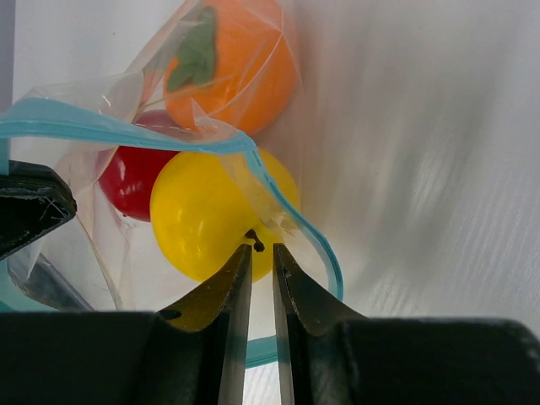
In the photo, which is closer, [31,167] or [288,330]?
[288,330]

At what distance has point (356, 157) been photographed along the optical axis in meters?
0.186

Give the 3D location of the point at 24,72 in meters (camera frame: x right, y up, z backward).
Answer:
(-0.343, 0.186, -0.457)

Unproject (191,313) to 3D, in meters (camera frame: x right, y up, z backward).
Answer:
(-0.018, -0.025, -0.075)

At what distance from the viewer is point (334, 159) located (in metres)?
0.194

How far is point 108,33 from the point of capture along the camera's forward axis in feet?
1.065

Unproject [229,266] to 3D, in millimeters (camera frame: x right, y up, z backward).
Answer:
(-14, -21, -113)

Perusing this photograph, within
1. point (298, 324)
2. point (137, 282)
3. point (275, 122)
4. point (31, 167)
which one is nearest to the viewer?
point (298, 324)

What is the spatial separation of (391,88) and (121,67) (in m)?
0.262

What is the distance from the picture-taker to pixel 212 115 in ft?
0.537

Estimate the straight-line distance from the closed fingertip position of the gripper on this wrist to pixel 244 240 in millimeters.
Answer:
11

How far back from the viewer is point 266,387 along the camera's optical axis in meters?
0.239

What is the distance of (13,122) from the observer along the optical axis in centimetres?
7.4

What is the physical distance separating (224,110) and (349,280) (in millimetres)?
119

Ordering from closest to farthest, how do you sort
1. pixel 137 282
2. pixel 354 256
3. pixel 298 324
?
pixel 298 324
pixel 354 256
pixel 137 282

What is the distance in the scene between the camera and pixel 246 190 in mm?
144

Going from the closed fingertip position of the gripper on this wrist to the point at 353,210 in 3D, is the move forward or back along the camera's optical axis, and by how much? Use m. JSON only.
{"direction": "forward", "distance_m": 0.040}

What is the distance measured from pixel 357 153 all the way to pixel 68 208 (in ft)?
0.470

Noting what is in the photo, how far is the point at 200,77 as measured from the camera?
0.166m

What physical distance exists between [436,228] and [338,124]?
7.7cm

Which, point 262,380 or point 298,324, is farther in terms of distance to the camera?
point 262,380

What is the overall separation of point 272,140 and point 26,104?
0.153 meters

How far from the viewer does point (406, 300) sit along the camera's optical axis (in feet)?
0.576

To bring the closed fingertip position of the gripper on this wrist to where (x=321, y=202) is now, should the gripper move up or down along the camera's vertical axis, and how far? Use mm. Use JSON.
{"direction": "up", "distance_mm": 22}

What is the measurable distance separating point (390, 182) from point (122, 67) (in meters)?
0.275

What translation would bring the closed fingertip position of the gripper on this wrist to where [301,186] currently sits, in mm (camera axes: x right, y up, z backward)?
(24, 32, -59)

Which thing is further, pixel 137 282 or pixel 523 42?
pixel 137 282
